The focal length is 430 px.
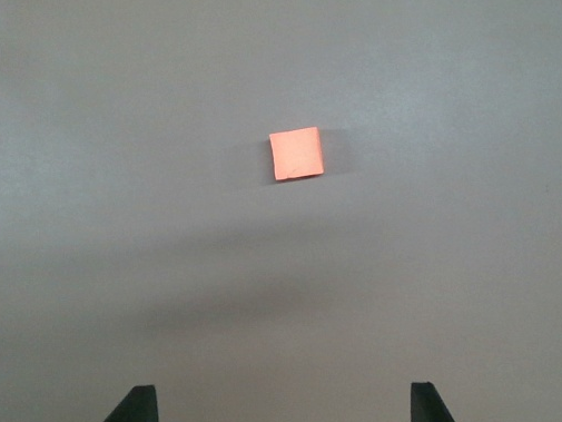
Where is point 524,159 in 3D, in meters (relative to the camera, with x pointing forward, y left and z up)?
(0.579, -0.340, 0.072)

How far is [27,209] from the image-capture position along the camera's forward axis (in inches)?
26.32

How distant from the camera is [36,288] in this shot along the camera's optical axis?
679 millimetres

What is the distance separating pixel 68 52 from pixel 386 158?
472 millimetres

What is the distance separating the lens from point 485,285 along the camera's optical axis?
602mm

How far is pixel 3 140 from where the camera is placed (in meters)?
0.662

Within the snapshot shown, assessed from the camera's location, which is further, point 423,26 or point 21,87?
point 21,87

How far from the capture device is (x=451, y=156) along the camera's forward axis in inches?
23.28

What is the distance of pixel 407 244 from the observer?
2.001 feet

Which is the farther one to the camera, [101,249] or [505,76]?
[101,249]

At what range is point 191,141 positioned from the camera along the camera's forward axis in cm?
63.3

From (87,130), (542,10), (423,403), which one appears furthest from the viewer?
(87,130)

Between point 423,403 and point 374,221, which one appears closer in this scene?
point 423,403

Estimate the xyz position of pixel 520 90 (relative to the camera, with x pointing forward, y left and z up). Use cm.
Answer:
(57.1, -32.7, 16.5)

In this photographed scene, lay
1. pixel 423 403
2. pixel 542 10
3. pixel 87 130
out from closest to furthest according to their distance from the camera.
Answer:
pixel 423 403 < pixel 542 10 < pixel 87 130

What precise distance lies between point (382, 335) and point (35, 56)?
640 millimetres

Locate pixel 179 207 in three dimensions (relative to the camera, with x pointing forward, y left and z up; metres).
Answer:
(0.643, 0.147, 0.004)

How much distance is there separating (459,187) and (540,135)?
13.0 cm

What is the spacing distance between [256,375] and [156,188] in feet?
1.040

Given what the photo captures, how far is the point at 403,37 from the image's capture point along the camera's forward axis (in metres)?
0.582

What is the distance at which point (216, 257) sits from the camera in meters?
0.643

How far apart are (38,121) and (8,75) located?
0.246 ft

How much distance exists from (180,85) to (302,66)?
0.173 metres
